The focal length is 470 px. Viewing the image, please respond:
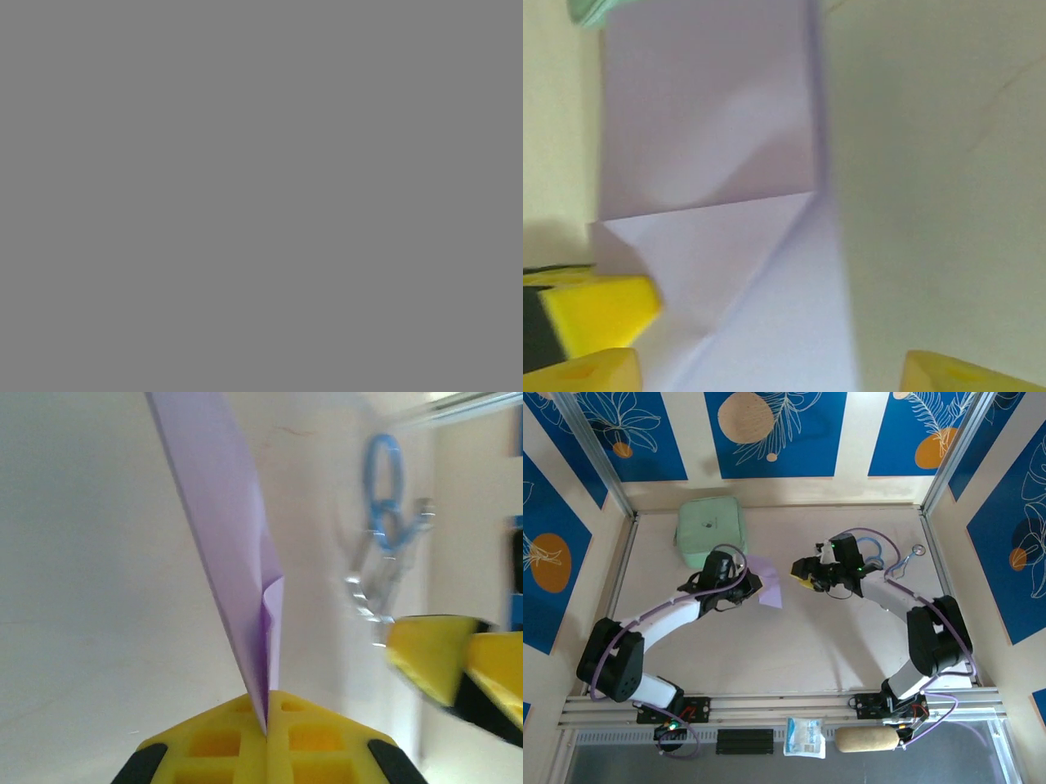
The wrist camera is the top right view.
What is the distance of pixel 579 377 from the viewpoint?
7.6cm

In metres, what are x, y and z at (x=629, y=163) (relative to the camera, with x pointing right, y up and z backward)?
(-0.063, 0.013, -0.189)

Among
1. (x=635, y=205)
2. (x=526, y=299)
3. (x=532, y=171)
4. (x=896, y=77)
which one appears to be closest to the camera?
(x=526, y=299)

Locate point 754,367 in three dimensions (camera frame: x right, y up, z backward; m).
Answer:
(-0.011, -0.063, -0.171)

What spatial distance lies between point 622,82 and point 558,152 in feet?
1.77

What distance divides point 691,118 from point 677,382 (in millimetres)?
101

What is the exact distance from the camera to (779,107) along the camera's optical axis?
0.17 m

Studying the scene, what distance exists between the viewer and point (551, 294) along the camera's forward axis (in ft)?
0.52

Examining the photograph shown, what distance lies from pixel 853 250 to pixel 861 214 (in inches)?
0.87

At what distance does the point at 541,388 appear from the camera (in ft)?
0.23

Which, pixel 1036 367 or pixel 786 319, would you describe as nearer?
pixel 786 319

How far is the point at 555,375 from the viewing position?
7.6cm

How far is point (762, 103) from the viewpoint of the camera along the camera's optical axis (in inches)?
6.77

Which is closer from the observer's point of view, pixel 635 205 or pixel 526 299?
pixel 526 299

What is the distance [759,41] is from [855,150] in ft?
0.35

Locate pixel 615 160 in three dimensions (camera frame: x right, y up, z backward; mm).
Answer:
(-69, 15, -191)

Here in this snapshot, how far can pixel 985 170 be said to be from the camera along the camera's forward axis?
0.20 meters

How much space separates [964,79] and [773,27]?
0.09 m

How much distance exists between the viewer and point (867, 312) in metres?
0.27

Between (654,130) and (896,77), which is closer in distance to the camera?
(654,130)

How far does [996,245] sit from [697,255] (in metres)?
0.12

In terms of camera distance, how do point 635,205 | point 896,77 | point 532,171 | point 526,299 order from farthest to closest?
point 532,171 > point 896,77 > point 635,205 > point 526,299

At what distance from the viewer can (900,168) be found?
240 millimetres
